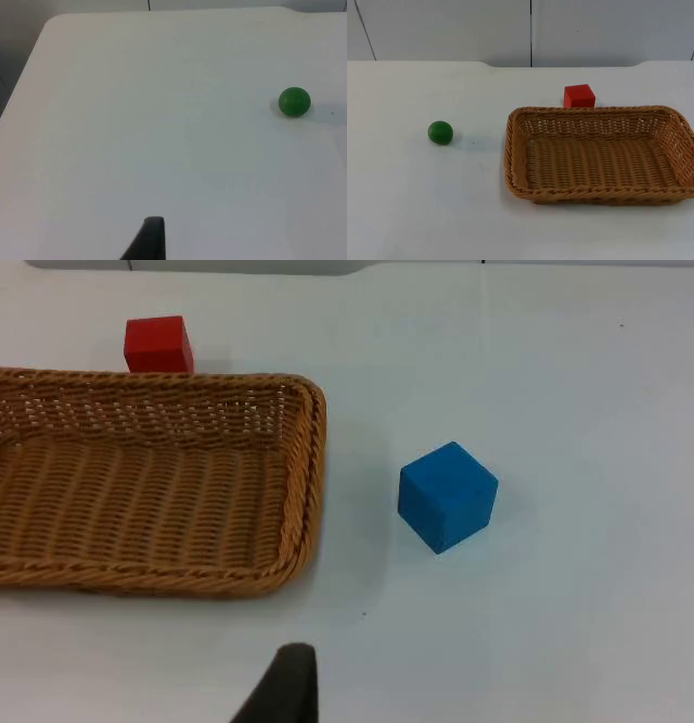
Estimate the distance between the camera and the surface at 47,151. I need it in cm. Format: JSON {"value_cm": 49.9}
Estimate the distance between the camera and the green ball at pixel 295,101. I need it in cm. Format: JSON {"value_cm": 50.3}
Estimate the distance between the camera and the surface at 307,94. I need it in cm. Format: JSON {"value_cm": 51.3}
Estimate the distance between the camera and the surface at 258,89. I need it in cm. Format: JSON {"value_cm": 57.0}
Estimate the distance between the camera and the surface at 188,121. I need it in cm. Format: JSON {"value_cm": 52.8}
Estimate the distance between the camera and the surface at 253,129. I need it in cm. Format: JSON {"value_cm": 51.3}
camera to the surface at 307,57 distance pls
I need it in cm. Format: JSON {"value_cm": 61.8}
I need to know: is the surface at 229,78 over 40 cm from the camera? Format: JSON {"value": true}
